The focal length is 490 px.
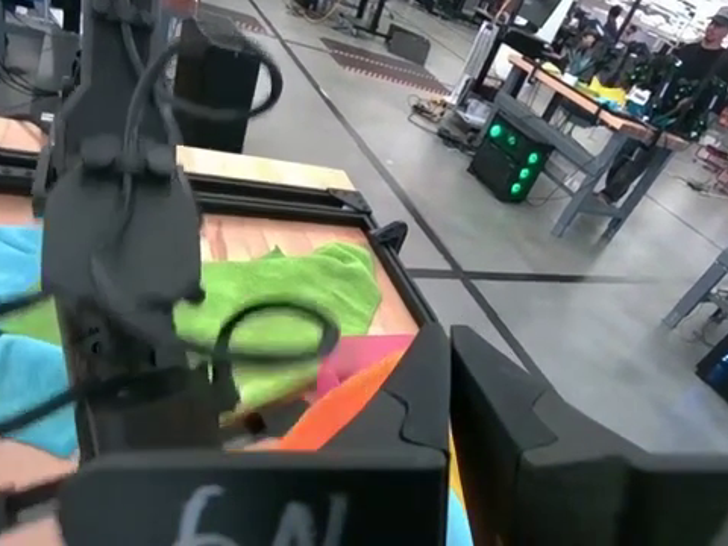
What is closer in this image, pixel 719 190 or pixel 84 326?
pixel 84 326

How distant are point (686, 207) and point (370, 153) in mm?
3393

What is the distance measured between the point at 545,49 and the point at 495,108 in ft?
1.697

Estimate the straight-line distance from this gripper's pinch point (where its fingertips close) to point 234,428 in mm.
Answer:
377

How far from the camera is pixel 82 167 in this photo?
0.704 ft

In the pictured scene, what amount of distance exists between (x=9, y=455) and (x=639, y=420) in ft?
7.400

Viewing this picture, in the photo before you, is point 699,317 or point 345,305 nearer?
point 345,305

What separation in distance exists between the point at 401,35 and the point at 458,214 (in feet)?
10.082

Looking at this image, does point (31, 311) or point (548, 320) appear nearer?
point (31, 311)

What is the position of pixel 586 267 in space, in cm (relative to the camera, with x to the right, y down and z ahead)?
(140.7, -3.4, 302.1)

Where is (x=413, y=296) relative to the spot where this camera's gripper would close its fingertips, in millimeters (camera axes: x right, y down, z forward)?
(51, 13, 551)

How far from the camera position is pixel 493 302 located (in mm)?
2354

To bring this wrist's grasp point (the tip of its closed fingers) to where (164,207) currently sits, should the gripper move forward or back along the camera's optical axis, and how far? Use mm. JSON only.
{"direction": "forward", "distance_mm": 118}

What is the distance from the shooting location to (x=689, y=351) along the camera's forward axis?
2.636 m

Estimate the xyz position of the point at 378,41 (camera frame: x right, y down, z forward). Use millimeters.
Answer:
(169, -2579, 5440)

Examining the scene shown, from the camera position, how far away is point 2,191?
0.571m

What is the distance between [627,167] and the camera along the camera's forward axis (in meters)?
3.382

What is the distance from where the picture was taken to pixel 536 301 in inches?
98.67

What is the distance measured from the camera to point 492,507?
68 mm

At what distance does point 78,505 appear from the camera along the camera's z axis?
0.037 m

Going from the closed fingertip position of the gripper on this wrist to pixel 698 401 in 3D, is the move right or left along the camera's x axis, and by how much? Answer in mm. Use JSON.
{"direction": "right", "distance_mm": 1608}

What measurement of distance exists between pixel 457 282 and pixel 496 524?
236.7 cm

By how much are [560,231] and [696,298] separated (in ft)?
3.033

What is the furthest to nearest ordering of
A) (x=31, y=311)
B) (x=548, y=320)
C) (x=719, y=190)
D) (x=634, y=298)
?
(x=719, y=190), (x=634, y=298), (x=548, y=320), (x=31, y=311)

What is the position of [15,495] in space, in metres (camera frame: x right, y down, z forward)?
(-0.160, 0.102, 0.233)

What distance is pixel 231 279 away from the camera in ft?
1.844

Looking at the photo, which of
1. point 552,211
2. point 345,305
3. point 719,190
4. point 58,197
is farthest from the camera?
point 719,190
